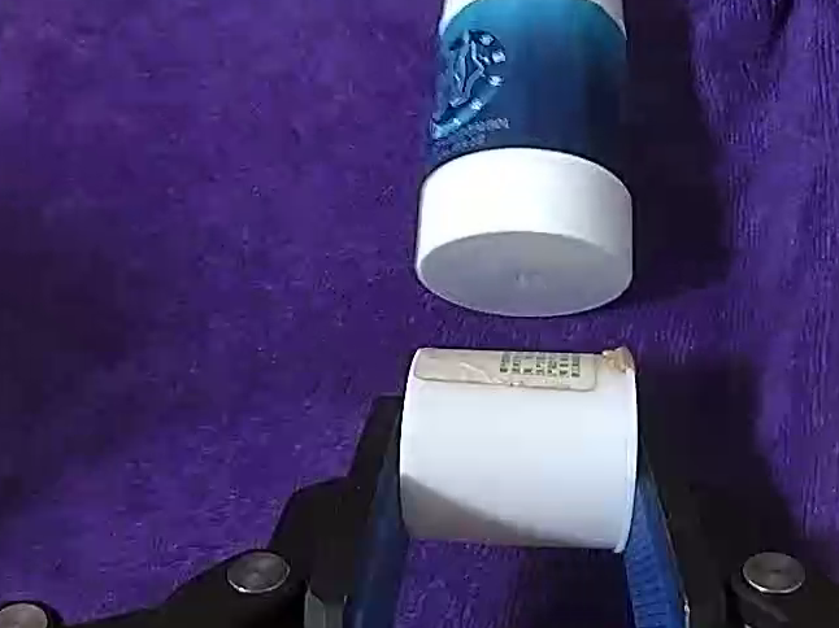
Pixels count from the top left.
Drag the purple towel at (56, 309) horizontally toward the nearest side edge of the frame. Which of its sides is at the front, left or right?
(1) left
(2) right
1
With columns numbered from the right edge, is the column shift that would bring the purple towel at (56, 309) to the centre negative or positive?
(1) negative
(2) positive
1
